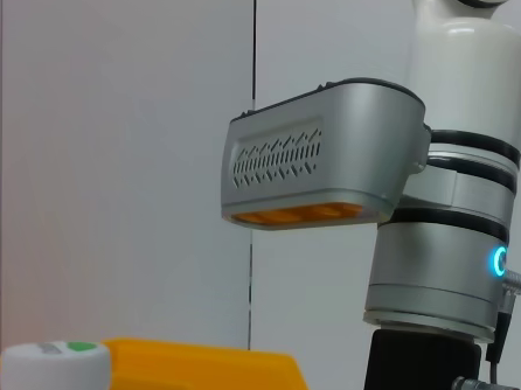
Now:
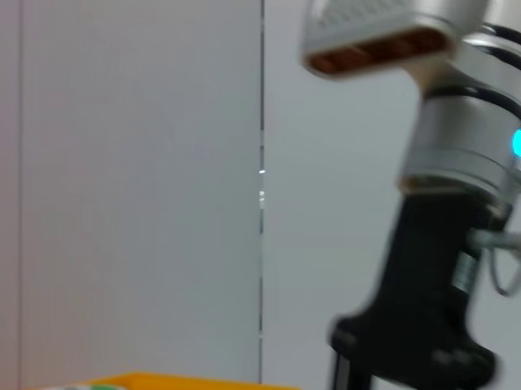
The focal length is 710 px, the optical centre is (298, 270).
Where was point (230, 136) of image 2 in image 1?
[220, 96]
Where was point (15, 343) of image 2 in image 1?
out of view
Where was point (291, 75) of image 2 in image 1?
[283, 33]
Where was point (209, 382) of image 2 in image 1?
[197, 348]
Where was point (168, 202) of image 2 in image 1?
[155, 163]
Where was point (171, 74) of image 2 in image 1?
[158, 28]
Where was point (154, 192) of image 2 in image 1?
[141, 152]
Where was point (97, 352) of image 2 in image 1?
[81, 316]
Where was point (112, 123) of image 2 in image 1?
[96, 78]
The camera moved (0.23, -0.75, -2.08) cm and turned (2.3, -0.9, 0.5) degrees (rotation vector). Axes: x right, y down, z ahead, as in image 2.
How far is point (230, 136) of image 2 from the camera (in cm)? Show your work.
Same point in image 1: (220, 96)
Lens distortion: small
Without the rotation = (220, 96) rotated by (-2.3, 0.9, -0.5) degrees = (231, 127)
Parallax in y = 127 - 136 = -9 px, too small to triangulate
Depth ≈ 93.5 cm
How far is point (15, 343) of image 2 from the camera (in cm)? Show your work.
Same point in image 1: out of view, so can't triangulate
Depth ≈ 63.4 cm
